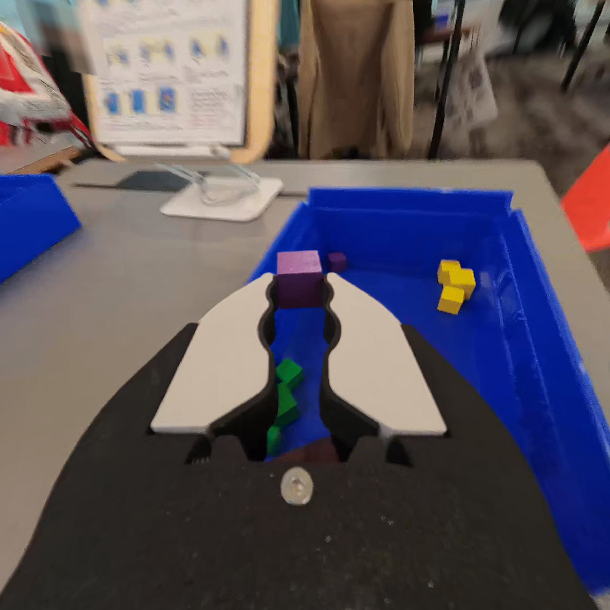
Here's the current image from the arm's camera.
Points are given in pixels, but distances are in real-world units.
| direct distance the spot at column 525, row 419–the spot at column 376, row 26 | 172.1 cm |
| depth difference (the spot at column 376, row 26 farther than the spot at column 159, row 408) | 115.9 cm |
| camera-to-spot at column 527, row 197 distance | 44.3 cm |
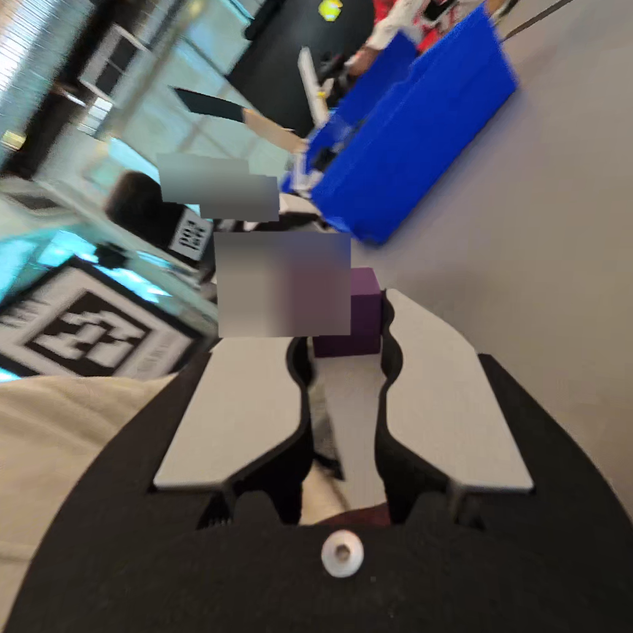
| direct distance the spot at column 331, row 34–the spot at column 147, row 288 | 371.5 cm |
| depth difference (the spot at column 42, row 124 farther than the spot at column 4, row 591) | 393.5 cm |
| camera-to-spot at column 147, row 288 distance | 484.6 cm |
